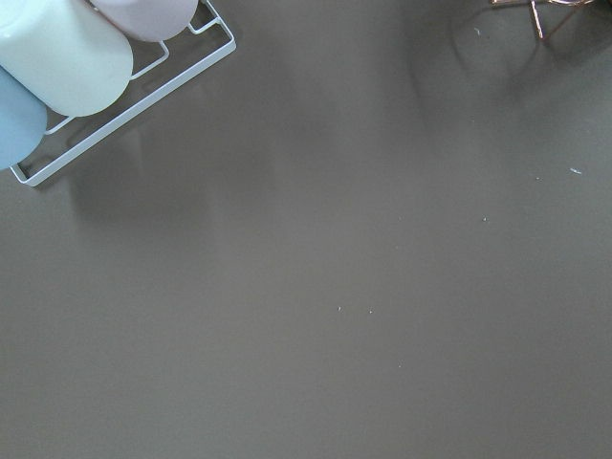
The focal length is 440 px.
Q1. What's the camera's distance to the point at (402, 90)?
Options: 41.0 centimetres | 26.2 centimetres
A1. 41.0 centimetres

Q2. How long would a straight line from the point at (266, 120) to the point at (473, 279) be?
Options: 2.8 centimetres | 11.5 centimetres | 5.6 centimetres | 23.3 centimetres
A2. 23.3 centimetres

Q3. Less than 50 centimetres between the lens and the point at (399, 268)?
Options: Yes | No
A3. Yes

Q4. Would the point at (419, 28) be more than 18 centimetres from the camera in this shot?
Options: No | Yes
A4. Yes

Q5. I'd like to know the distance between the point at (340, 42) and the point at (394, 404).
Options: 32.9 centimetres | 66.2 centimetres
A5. 32.9 centimetres

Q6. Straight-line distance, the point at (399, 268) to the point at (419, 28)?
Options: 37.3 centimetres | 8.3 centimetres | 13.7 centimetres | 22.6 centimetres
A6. 22.6 centimetres

